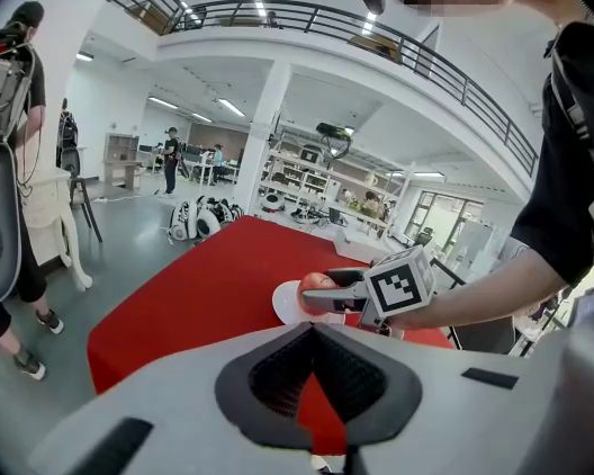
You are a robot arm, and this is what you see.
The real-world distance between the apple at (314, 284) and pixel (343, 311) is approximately 8 centimeters.
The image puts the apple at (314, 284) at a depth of 30 centimeters.
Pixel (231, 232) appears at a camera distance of 56 centimeters.
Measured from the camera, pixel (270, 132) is 197 centimeters away.
